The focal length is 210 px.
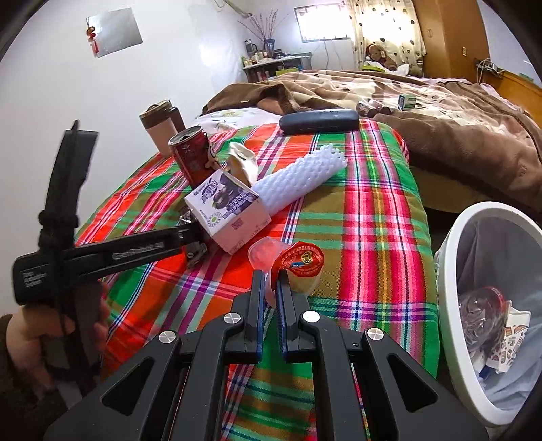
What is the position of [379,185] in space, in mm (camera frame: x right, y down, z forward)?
(121, -42, 196)

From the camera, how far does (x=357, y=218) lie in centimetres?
17.3

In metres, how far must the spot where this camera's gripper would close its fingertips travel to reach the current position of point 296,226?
0.072

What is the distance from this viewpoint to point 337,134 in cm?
30.8

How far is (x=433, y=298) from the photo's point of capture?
0.342ft

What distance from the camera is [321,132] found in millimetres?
329

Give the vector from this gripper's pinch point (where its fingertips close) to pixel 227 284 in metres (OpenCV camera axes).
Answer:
(-0.032, 0.011, 0.033)

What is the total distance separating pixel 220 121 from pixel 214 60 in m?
1.507

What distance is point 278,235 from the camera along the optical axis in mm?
184

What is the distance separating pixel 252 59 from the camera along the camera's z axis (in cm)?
189.0

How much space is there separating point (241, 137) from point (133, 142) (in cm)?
111.8

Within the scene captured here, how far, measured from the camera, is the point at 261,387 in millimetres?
98

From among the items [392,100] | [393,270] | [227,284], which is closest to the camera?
[393,270]

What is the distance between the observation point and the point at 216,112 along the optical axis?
0.784m

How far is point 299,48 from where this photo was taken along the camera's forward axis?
6.063 ft

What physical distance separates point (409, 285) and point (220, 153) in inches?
14.19

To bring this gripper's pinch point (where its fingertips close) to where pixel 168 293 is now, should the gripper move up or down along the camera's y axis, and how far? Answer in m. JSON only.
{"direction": "down", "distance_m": 0.025}

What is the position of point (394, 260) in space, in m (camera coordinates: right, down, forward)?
(0.098, 0.026, 0.135)

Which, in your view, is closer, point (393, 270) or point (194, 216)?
point (393, 270)

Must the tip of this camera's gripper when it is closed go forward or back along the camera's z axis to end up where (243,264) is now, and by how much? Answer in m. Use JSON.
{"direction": "forward", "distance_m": 0.044}

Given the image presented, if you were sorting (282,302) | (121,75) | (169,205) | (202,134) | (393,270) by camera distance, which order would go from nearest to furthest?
1. (282,302)
2. (393,270)
3. (202,134)
4. (169,205)
5. (121,75)

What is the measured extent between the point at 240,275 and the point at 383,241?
0.393 feet

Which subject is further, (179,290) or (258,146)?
(258,146)

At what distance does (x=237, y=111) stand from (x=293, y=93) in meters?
0.259

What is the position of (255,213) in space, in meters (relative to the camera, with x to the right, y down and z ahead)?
(-0.008, -0.009, 0.170)

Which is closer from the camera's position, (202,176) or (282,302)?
(282,302)

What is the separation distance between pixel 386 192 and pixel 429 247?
0.246 feet
